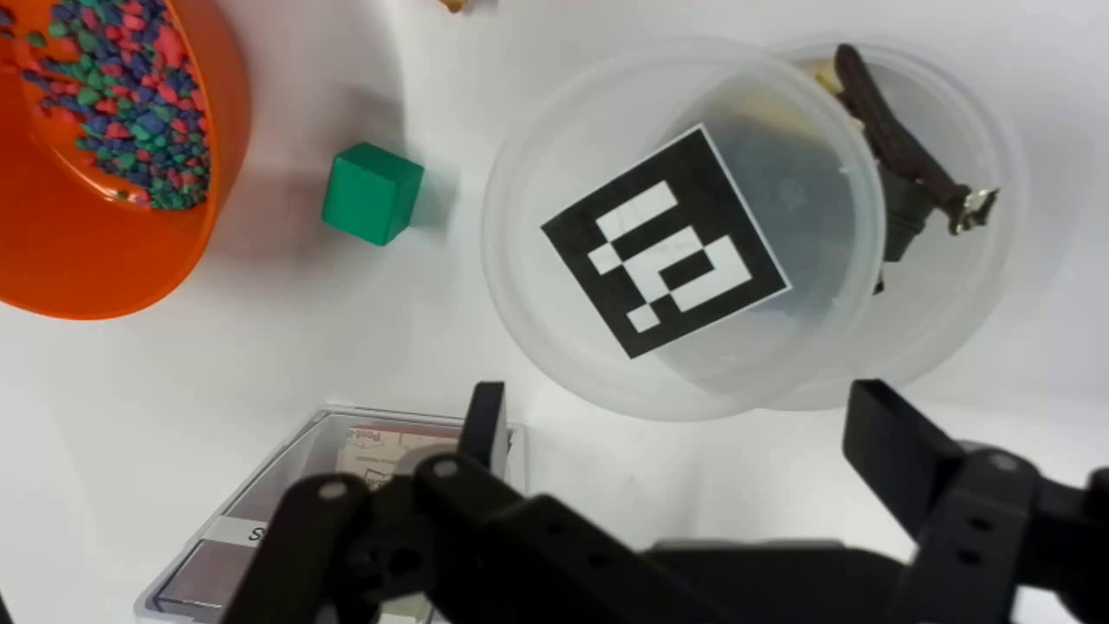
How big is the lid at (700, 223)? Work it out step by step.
Real size ≈ 12.5 cm
Endpoints: (514, 338), (856, 128)
Apparent size = √((856 − 514)² + (338 − 128)²) = 401 px
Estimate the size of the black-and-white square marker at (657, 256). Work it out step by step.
Real size ≈ 5.8 cm
Endpoints: (588, 296), (746, 206)
Apparent size = √((746 − 588)² + (296 − 206)²) = 182 px
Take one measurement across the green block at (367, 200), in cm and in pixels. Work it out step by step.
Real size ≈ 3.8 cm
Endpoints: (354, 234), (387, 152)
Apparent size = √((387 − 354)² + (234 − 152)²) = 88 px
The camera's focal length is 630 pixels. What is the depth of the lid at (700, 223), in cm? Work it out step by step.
Distance from the camera = focal length × real size / apparent size = 630 × 12.5 / 401 = 19.6 cm
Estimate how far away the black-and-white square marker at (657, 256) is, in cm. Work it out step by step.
Distance from the camera = focal length × real size / apparent size = 630 × 5.8 / 182 = 20.1 cm
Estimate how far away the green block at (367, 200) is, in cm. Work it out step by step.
Distance from the camera = focal length × real size / apparent size = 630 × 3.8 / 88 = 27.2 cm
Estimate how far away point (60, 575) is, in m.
0.48
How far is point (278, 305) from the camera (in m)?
0.33
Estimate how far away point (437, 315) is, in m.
0.31
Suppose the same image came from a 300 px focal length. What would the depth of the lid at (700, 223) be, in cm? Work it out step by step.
Distance from the camera = focal length × real size / apparent size = 300 × 12.5 / 401 = 9.4 cm
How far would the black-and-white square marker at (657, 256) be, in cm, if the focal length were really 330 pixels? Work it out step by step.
Distance from the camera = focal length × real size / apparent size = 330 × 5.8 / 182 = 10.5 cm
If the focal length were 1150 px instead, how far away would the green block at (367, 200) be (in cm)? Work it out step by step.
Distance from the camera = focal length × real size / apparent size = 1150 × 3.8 / 88 = 49.7 cm
